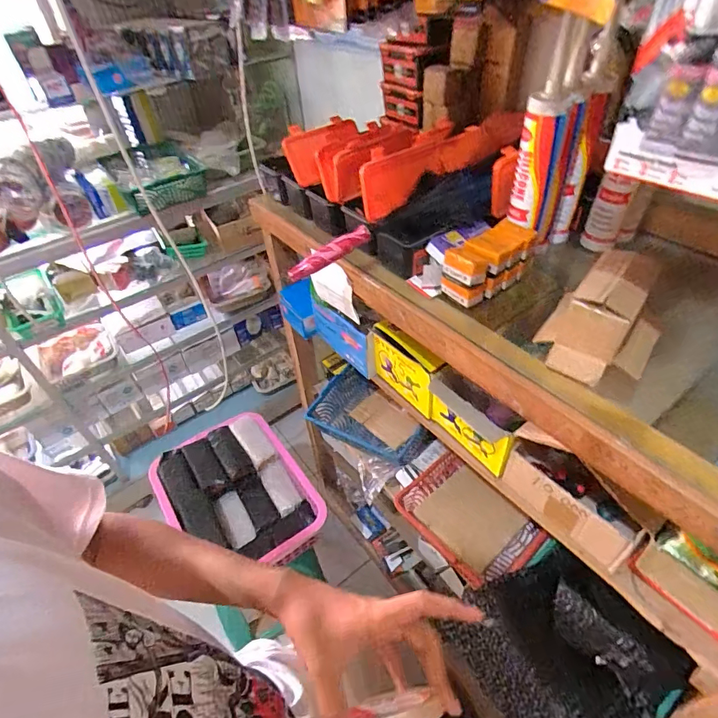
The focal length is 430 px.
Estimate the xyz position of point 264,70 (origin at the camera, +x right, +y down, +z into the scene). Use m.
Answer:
(-0.272, -0.831, 1.236)

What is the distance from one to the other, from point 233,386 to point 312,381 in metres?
0.656

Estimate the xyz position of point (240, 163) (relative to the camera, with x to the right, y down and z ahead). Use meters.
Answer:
(-0.330, -0.543, 1.193)

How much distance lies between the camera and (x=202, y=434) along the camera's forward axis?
1.131 metres

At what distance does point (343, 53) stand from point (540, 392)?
3.598ft

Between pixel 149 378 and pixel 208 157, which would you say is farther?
pixel 149 378

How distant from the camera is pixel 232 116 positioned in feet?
4.358

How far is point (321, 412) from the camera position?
1.115m

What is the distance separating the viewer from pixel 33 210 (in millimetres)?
1033

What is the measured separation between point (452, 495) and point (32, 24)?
1508mm

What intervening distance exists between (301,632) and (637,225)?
68.4cm

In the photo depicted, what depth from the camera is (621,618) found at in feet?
1.903

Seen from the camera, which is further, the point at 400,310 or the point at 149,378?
the point at 149,378

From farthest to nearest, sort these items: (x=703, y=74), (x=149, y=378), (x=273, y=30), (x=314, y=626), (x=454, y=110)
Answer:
(x=149, y=378)
(x=454, y=110)
(x=273, y=30)
(x=314, y=626)
(x=703, y=74)

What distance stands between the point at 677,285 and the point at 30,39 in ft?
4.737

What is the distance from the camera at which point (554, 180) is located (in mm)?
554

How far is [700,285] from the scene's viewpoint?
587 mm

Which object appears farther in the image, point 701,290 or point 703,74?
point 701,290

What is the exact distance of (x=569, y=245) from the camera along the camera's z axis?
679 millimetres

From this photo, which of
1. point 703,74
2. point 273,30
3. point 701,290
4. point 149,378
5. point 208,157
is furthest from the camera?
point 149,378

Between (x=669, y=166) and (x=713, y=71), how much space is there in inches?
2.42

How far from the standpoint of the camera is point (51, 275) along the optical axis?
123.0 centimetres

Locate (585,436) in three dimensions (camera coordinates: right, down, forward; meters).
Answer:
(0.229, 0.078, 0.435)
